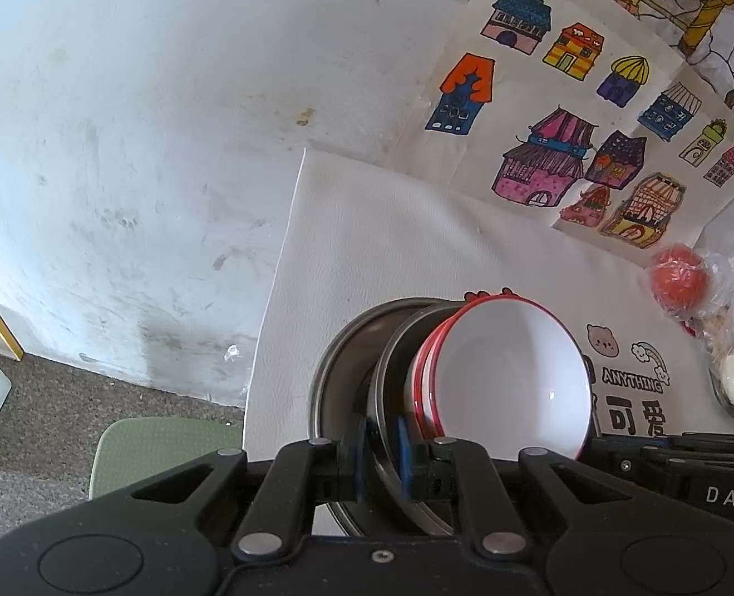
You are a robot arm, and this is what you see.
### Can you tell if the surface at (x=134, y=332) is closer to the camera than the surface at (x=104, y=90)? True or false?
False.

### how far away is the surface at (x=574, y=422) from the camera in this shot
[centimetres] Roughly is fine.
17

### Quick one: depth of the surface at (x=643, y=480), in centimetres? Roughly is fine.
14

### Quick one: depth of the surface at (x=164, y=371), in centimetres? Roughly is fine.
72

### Which of these is closer to the viewer: the surface at (x=154, y=159) or the surface at (x=115, y=381)?
surface at (x=154, y=159)

